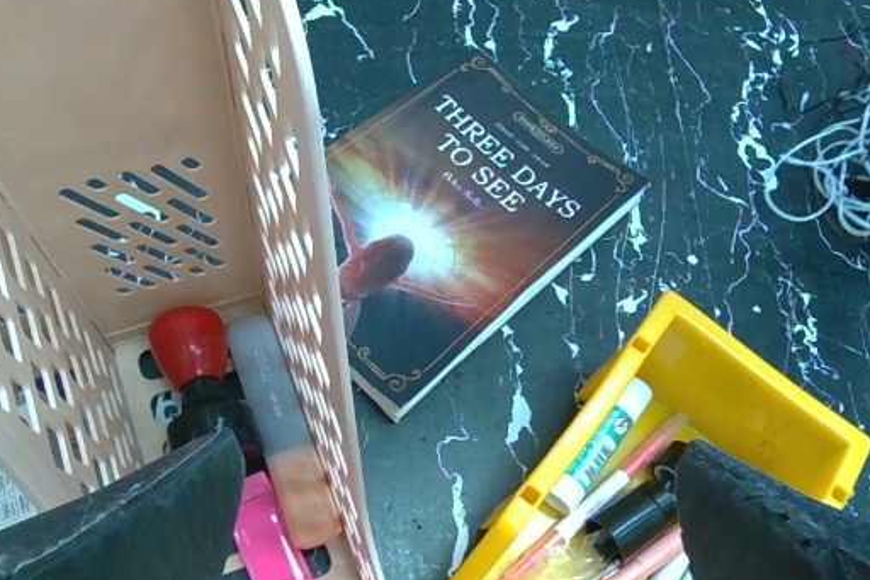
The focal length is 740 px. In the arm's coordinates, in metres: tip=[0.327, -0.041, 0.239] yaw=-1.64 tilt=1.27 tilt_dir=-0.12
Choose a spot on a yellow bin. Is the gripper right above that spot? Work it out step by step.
Yellow bin: pixel (750, 410)
Where the gripper would land: (369, 575)
Error right in the picture ≈ 0.177 m
Error up in the picture ≈ 0.077 m
Picture right, in the arm's axes = (cos(yaw), sin(yaw)) = (cos(-1.64), sin(-1.64)) = (-0.069, -0.998)
Picture up, in the arm's axes = (-sin(yaw), cos(yaw)) = (0.998, -0.069)
Move = error right × picture right + error up × picture up = 0.177 × (-0.069, -0.998) + 0.077 × (0.998, -0.069) = (0.065, -0.182) m
Target = tip + move = (0.327, -0.041) + (0.065, -0.182) = (0.392, -0.223) m
Length of the move = √(0.065² + (-0.182)²) = 0.193 m
Lined up (within 0.02 m)? 0.193 ≥ 0.02, so no
